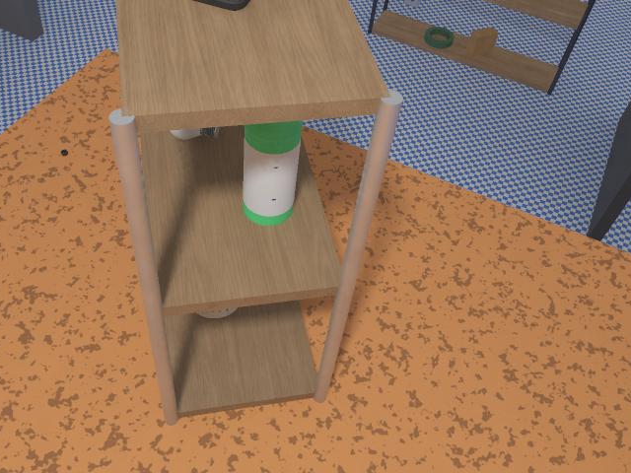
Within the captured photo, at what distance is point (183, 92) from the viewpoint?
44.1cm

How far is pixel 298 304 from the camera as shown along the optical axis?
2.907 ft

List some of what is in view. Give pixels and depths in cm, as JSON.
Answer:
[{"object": "bottle", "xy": [270, 170], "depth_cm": 60.9}]

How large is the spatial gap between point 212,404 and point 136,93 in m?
0.457

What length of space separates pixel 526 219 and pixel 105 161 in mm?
673

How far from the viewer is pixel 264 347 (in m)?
0.839

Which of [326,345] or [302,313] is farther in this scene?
[302,313]

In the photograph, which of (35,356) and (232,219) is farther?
(35,356)

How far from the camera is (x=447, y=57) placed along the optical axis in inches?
98.74

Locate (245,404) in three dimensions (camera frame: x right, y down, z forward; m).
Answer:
(-0.084, 0.203, 0.793)

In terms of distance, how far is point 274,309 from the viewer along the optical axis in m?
0.876

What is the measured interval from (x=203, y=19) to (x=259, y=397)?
46.8cm

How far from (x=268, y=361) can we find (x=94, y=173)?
430 mm

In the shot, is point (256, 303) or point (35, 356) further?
point (35, 356)

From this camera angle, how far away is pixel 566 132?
7.551 ft

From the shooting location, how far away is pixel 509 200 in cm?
206.6

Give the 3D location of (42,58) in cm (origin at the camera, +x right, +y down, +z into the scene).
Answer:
(-96.5, -63.0, 228.5)

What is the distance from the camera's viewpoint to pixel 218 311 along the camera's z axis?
0.842m
